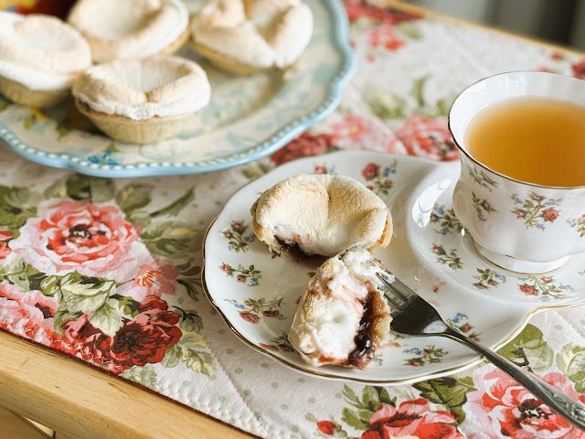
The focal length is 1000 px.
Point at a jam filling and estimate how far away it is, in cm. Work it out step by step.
Pixel: (364, 336)
Edges: (358, 367), (372, 291)
Apparent span = √((372 − 358)² + (367 − 291)²) = 77 px
True span ≈ 3.2 cm
Distance from the camera = focal length × true span ÷ apparent span = 1000 × 3.2 ÷ 77 = 41.6 cm
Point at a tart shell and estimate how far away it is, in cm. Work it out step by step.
Pixel: (134, 126)
Edges: (78, 109), (179, 131)
Apparent span = √((179 − 78)² + (131 − 109)²) = 103 px
True span ≈ 5.6 cm
Distance from the camera = focal length × true span ÷ apparent span = 1000 × 5.6 ÷ 103 = 54.4 cm
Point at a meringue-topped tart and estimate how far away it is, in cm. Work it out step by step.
Pixel: (320, 216)
Edges: (250, 212), (391, 218)
Apparent span = √((391 − 250)² + (218 − 212)²) = 141 px
True span ≈ 6.6 cm
Distance from the camera = focal length × true span ÷ apparent span = 1000 × 6.6 ÷ 141 = 46.8 cm
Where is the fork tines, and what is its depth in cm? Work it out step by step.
Pixel: (396, 292)
Edges: (379, 273), (406, 304)
Apparent span = √((406 − 379)² + (304 − 273)²) = 41 px
True span ≈ 1.8 cm
Distance from the camera = focal length × true span ÷ apparent span = 1000 × 1.8 ÷ 41 = 43.9 cm
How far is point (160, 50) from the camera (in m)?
0.580
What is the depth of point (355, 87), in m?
0.623
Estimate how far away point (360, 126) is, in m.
0.586
